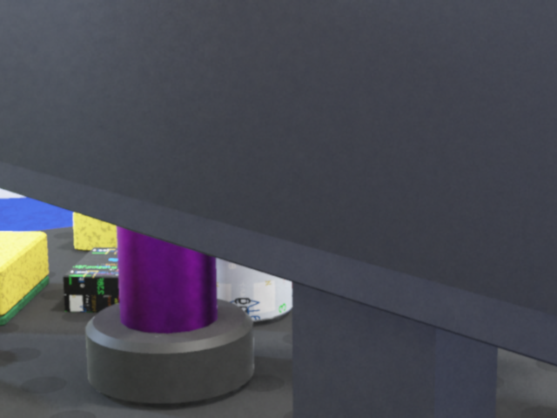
1. Where along the depth axis is point [181, 315], counting from the camera?
23.1 inches
2. Where along the depth axis is point [78, 349], counting from the camera?
26.2 inches
3. Where along the depth axis is point [271, 40], counting from the camera?
11.7 inches
